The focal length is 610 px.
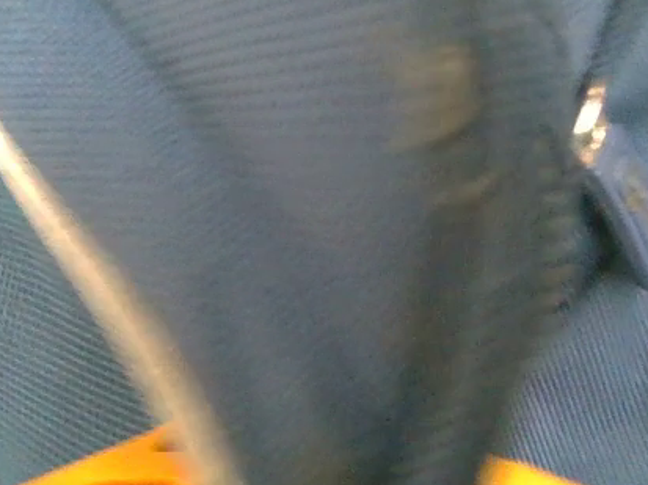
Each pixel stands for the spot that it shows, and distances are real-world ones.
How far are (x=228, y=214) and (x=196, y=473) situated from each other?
28 millimetres

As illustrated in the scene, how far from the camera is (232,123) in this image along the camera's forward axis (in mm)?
70

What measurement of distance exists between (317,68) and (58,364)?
0.317 ft

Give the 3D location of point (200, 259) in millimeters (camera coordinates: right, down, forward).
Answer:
(-14, 2, 69)

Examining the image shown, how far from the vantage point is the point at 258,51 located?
0.069 m

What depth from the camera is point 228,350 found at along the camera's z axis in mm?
66

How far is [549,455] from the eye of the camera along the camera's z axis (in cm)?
12.1

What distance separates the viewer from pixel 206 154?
0.233ft

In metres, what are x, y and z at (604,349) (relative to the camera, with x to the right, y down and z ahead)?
(0.054, 0.020, 0.124)

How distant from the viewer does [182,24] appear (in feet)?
0.238

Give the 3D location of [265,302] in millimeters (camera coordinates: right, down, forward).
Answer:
(-6, 6, 67)

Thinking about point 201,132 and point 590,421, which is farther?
point 590,421

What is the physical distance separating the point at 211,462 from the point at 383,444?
0.018m

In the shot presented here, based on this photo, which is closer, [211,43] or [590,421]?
[211,43]

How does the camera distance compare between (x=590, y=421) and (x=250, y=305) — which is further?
(x=590, y=421)

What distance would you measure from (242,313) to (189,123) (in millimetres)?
24

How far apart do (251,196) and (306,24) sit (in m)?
0.020

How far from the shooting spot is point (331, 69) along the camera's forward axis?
67 mm

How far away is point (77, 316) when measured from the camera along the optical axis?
13.1 cm

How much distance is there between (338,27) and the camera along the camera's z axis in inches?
2.62
